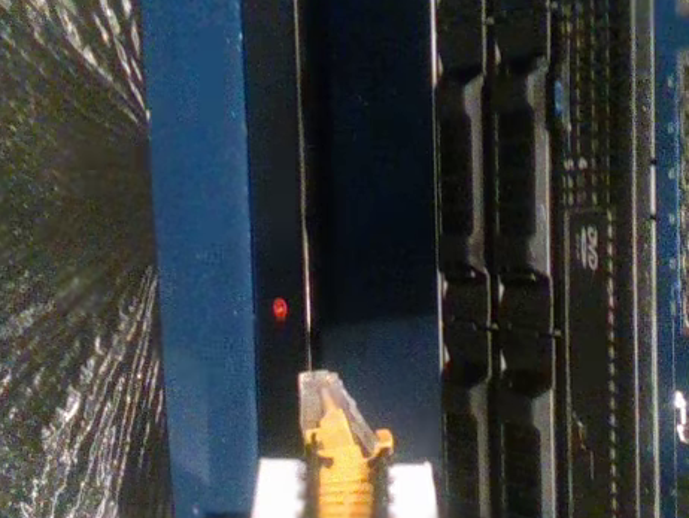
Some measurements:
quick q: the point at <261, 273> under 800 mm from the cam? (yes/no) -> yes
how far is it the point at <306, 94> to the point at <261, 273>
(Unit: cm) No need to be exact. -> 9 cm
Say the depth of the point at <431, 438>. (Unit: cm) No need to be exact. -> 36 cm
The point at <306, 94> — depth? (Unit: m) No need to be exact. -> 0.42 m
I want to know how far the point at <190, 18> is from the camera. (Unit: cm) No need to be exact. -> 42 cm
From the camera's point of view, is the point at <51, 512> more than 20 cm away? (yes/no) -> yes
